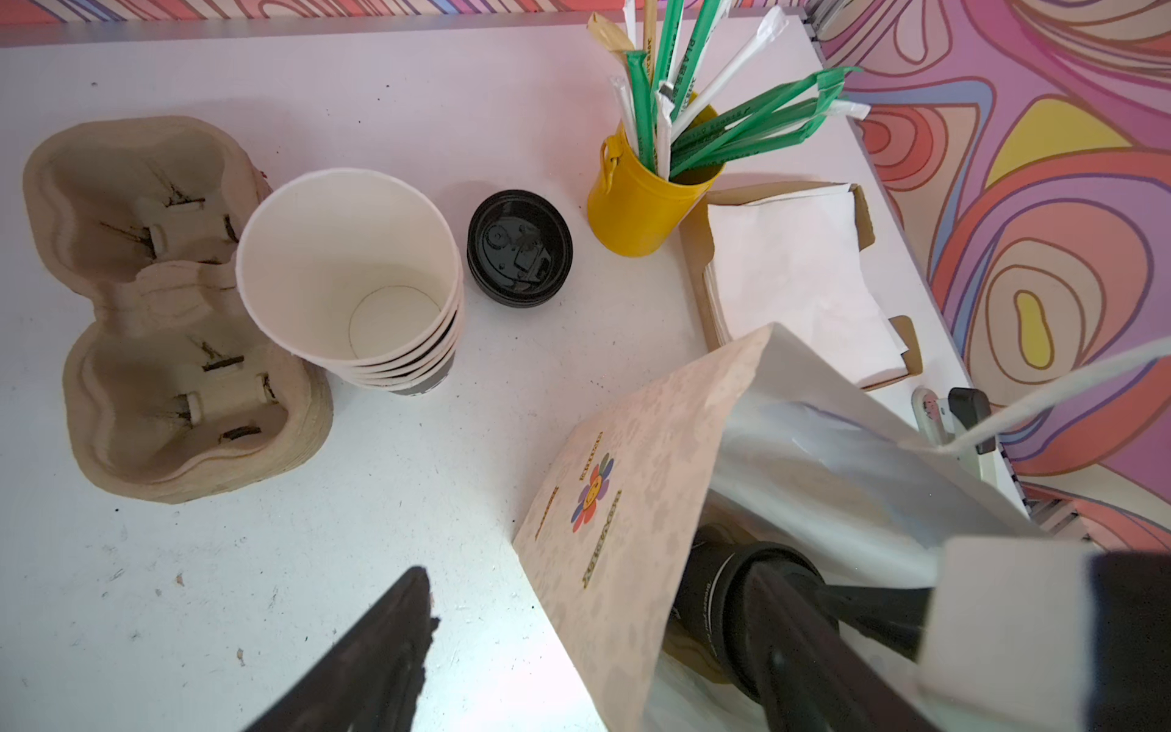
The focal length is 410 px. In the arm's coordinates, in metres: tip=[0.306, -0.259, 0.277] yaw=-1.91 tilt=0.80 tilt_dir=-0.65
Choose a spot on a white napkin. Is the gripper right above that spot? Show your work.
White napkin: at (782, 272)
Where the gripper would land: (493, 517)
Gap right in the picture ≈ 0.279 m
Gap up in the picture ≈ 0.222 m
Picture right, in the arm's axes = (cos(yaw), sin(yaw)) = (cos(-1.91), sin(-1.91)) = (-0.333, -0.943)
Picture up, in the arm's axes = (-sin(yaw), cos(yaw)) = (0.943, -0.333)
Move = gap right × picture right + gap up × picture up = 0.279 × (-0.333, -0.943) + 0.222 × (0.943, -0.333) = (0.116, -0.337) m
New position = tip + move = (0.306, -0.259) + (0.116, -0.337) = (0.422, -0.596) m
Distance to move = √(0.116² + (-0.337)²) = 0.356 m
Lined up (within 0.02 m)? 0.356 ≥ 0.02, so no
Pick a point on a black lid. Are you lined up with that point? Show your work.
Black lid: at (518, 232)
Where the gripper would land: (493, 517)
Gap right in the picture ≈ 0.007 m
Gap up in the picture ≈ 0.227 m
Picture right, in the arm's axes = (cos(yaw), sin(yaw)) = (cos(-1.91), sin(-1.91)) = (-0.333, -0.943)
Picture up, in the arm's axes = (-sin(yaw), cos(yaw)) = (0.943, -0.333)
Move = gap right × picture right + gap up × picture up = 0.007 × (-0.333, -0.943) + 0.227 × (0.943, -0.333) = (0.212, -0.082) m
New position = tip + move = (0.306, -0.259) + (0.212, -0.082) = (0.518, -0.341) m
Distance to move = √(0.212² + (-0.082)²) = 0.227 m
Lined up (within 0.02 m)? 0.227 ≥ 0.02, so no
